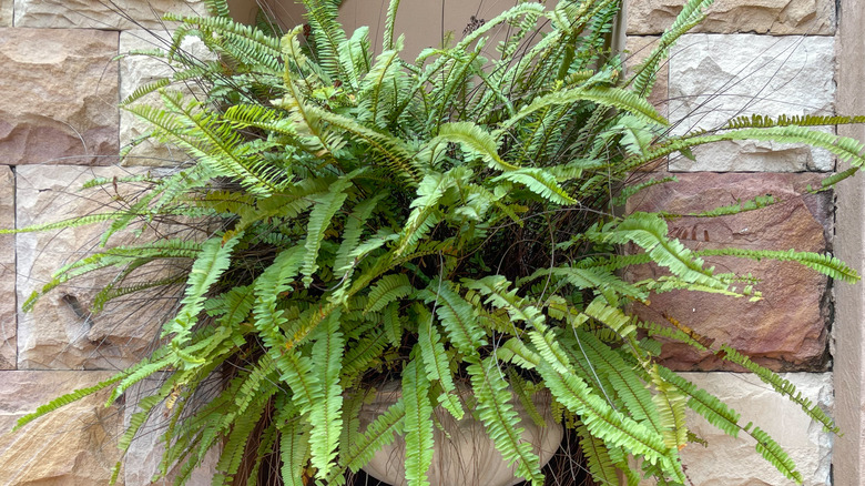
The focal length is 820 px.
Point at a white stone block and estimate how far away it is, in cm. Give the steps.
Position in the image: (749, 92)
Edge pixels: (671, 101), (833, 90)
Size in pixels = sqrt((833 - 671)^2 + (101 - 90)^2) = 162 px
Actual size ≈ 29.0 cm
Depth = focal length * actual size / size in pixels = 820 * 29.0 / 162 = 146.8 cm
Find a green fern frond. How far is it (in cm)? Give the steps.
Position in the image: (326, 395)
Edge pixels: (323, 477), (331, 314)
Size in pixels = sqrt((331 - 323)^2 + (477 - 314)^2) = 163 px
Actual size ≈ 21.8 cm
Depth = focal length * actual size / size in pixels = 820 * 21.8 / 163 = 109.7 cm
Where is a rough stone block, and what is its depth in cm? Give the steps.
Position in the image: (779, 282)
Edge pixels: (719, 175), (774, 368)
Size in pixels = sqrt((774 - 719)^2 + (368 - 175)^2) = 201 px
Actual size ≈ 35.4 cm
Depth = focal length * actual size / size in pixels = 820 * 35.4 / 201 = 144.4 cm
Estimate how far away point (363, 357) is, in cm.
123.0
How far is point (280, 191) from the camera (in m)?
1.113
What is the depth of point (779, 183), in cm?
144.5
